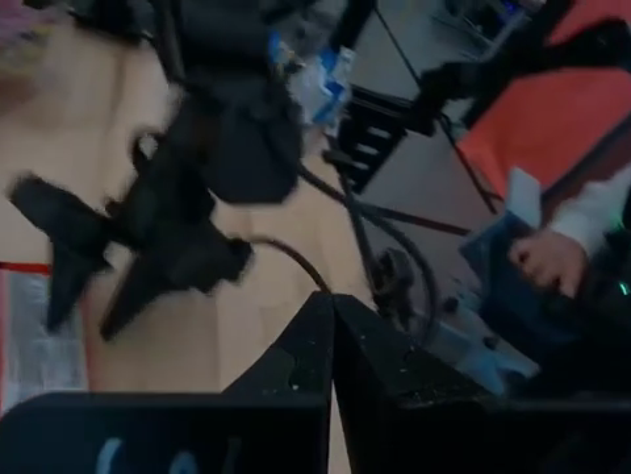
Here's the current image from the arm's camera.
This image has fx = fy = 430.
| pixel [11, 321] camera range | 0.293 meters |
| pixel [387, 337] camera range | 0.078 meters |
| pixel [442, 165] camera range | 3.009 meters |
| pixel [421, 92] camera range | 0.886 meters |
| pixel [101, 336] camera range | 0.341 meters |
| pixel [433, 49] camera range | 4.475 meters |
